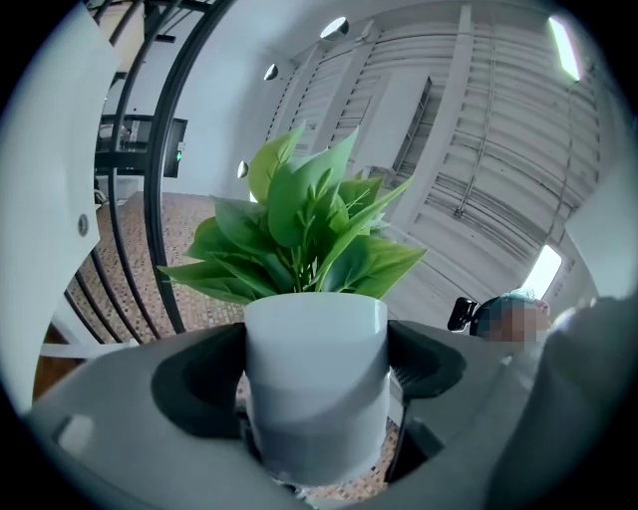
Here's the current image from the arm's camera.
viewer distance to the surface at (363, 119) = 153 centimetres.
distance from camera to the surface at (191, 210) = 342 centimetres.
the surface at (395, 304) depth from viewpoint = 173 centimetres.
the surface at (183, 287) depth value = 160 centimetres.
sensor-to-surface at (362, 156) distance = 160 centimetres.
camera range to the surface at (429, 228) = 144 centimetres.
d(the surface at (432, 284), the surface at (183, 287)) = 306 centimetres.
estimated depth of the surface at (432, 284) = 142 centimetres.
